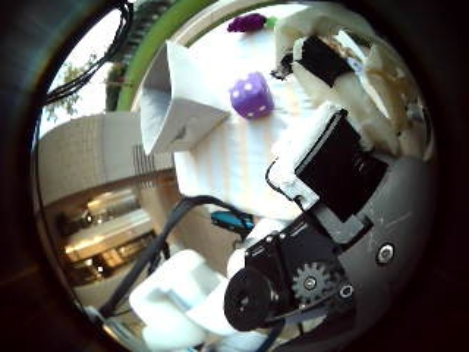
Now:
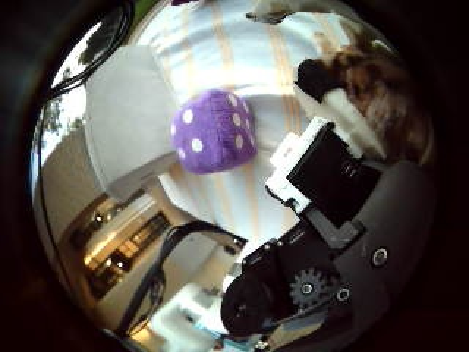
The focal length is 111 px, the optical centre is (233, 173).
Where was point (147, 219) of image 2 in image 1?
[137, 234]
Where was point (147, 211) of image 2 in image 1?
[139, 227]
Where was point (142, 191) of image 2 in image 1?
[139, 205]
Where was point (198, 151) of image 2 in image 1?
[247, 89]
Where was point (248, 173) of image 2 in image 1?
[266, 127]
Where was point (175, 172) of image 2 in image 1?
[199, 147]
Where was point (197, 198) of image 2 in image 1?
[214, 171]
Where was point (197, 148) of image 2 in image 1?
[247, 88]
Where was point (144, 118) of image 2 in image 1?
[204, 86]
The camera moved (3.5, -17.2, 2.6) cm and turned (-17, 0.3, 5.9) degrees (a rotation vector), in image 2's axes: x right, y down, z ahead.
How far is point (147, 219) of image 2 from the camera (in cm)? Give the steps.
Same point in image 1: (137, 234)
Lens distortion: too large to triangulate
Depth ≈ 448.7 cm
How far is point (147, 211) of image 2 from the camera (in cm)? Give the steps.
Same point in image 1: (139, 227)
Lens distortion: too large to triangulate
Depth ≈ 462.4 cm
